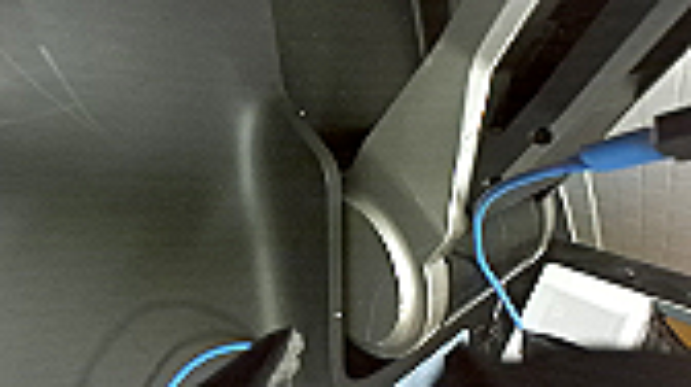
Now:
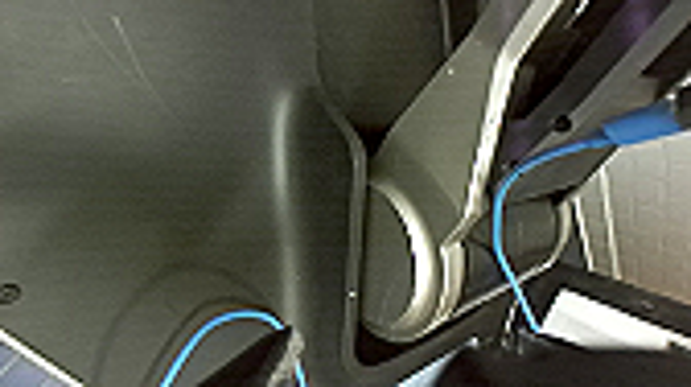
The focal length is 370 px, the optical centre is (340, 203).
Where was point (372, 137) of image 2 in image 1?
[347, 141]
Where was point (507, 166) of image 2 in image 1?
[487, 183]
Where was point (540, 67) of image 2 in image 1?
[516, 71]
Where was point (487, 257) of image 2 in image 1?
[471, 268]
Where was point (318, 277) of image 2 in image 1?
[300, 299]
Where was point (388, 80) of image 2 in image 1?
[360, 78]
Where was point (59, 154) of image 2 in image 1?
out of view
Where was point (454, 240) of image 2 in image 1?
[437, 258]
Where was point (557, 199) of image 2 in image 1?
[540, 196]
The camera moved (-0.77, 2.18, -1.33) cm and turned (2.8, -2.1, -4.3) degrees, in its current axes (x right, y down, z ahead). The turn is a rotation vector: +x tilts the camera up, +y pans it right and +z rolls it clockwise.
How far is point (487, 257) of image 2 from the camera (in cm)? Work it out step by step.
In image 1: (471, 268)
Lens distortion: small
Corrected for the turn = (471, 268) rotated by (-2.8, 2.1, 4.3) degrees = (482, 298)
Disparity in y = 298 − 257 = 41 px
Pixels from centre = 298 − 203 = 95 px
Depth = (focal length × move down − pixels from centre × move ahead) ÷ disparity = (370 × 2.18 − 95 × (-1.33)) ÷ 41 = (806.6 − (-126.35)) ÷ 41 = 932.95 ÷ 41 = 22.8 cm
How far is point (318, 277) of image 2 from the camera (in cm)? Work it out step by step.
In image 1: (300, 299)
Lens distortion: small
Corrected for the turn = (300, 299) rotated by (-2.8, 2.1, 4.3) degrees = (305, 315)
Disparity in y = 315 − 277 = 38 px
Pixels from centre = 315 − 203 = 112 px
Depth = (focal length × move down − pixels from centre × move ahead) ÷ disparity = (370 × 2.18 − 112 × (-1.33)) ÷ 38 = (806.6 − (-148.96)) ÷ 38 = 955.56 ÷ 38 = 25.1 cm
